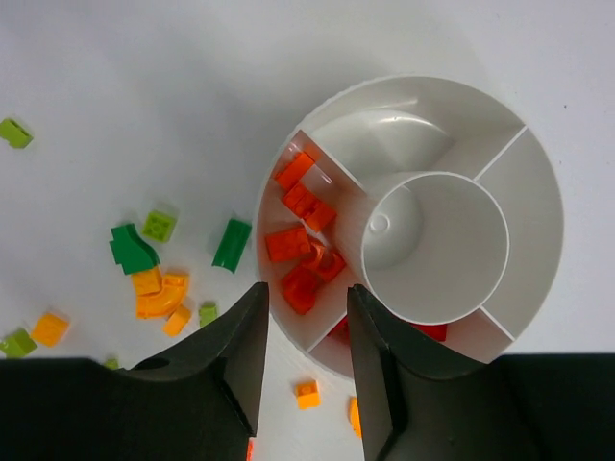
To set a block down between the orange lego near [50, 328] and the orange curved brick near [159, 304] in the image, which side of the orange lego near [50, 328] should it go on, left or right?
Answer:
right
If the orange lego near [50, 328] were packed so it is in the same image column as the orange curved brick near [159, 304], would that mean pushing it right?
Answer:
yes
